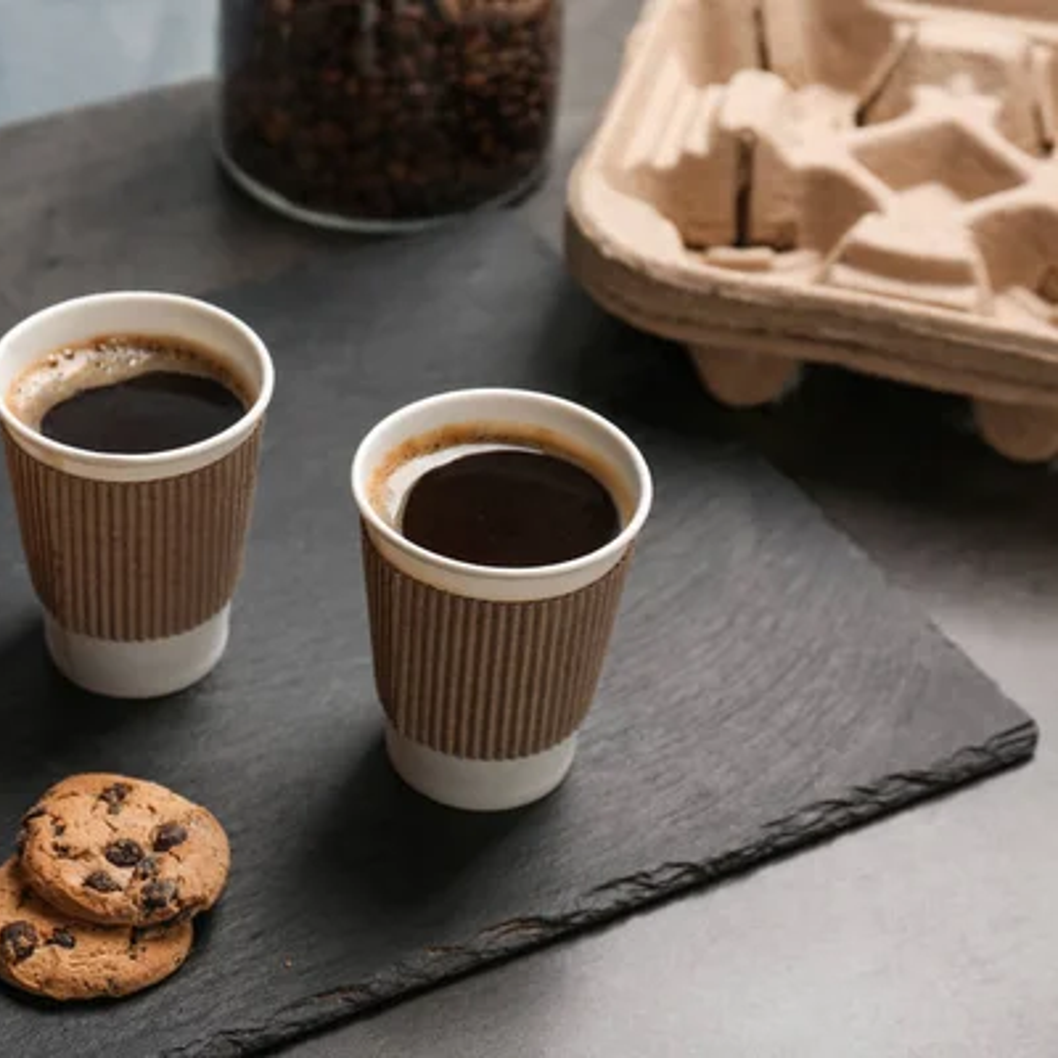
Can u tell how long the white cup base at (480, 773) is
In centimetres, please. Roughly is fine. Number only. 5
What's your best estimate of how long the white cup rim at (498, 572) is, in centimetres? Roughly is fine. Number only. 8
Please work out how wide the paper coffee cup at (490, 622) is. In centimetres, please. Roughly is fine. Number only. 7
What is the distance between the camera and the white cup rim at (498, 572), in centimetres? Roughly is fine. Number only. 76
